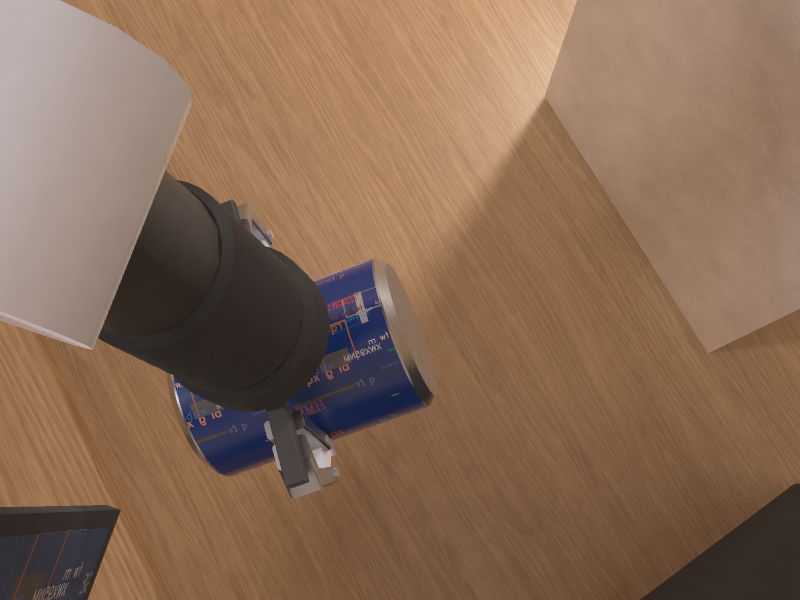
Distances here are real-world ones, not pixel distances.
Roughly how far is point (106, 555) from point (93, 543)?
0.133 m

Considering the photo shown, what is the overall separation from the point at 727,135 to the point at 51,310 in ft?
3.127

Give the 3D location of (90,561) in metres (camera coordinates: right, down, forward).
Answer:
(-0.156, 0.132, 0.505)

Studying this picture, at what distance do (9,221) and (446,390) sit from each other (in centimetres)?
125.1

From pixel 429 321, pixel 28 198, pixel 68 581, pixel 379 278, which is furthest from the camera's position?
pixel 429 321

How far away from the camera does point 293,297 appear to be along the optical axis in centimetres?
37.9

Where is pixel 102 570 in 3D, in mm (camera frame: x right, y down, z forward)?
(-185, 168, 623)

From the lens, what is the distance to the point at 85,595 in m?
0.517

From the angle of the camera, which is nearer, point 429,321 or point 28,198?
point 28,198

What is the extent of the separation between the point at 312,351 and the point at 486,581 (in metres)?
1.095

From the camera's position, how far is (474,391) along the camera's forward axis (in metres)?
1.463

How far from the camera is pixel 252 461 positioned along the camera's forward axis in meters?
0.463

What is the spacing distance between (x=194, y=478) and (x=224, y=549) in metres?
0.110

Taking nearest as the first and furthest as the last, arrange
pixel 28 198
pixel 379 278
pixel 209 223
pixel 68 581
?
pixel 28 198 < pixel 209 223 < pixel 379 278 < pixel 68 581

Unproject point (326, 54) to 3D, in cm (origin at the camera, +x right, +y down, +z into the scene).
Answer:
(-11.5, -38.4, 156.7)

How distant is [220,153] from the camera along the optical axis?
153.7cm

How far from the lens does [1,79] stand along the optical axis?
233mm

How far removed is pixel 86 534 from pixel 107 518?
0.092ft

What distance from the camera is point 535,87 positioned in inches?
61.16

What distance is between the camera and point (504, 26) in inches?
61.96

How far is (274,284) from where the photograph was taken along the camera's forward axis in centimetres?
36.0

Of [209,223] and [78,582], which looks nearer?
[209,223]

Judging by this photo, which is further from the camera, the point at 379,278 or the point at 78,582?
the point at 78,582
